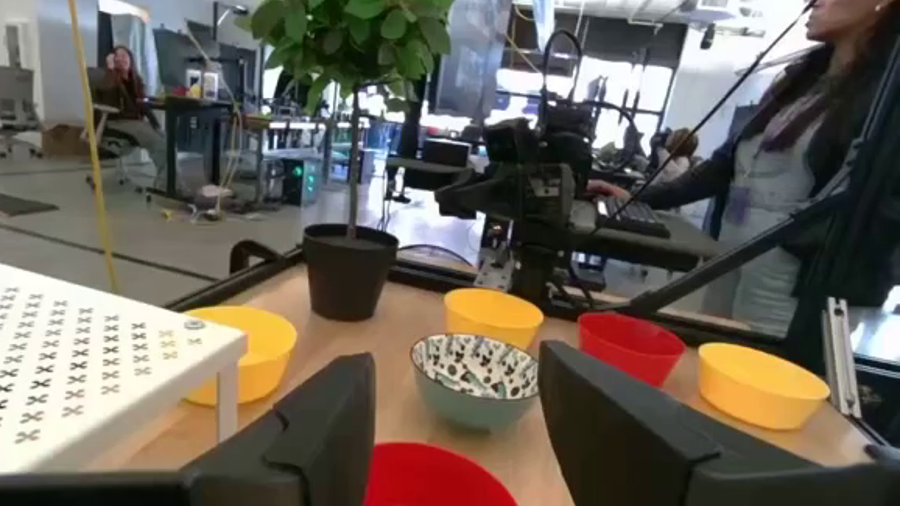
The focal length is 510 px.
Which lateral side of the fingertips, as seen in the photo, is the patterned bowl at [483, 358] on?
right
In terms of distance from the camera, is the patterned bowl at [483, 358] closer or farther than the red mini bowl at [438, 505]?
farther
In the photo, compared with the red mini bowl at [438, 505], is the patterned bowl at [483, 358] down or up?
up
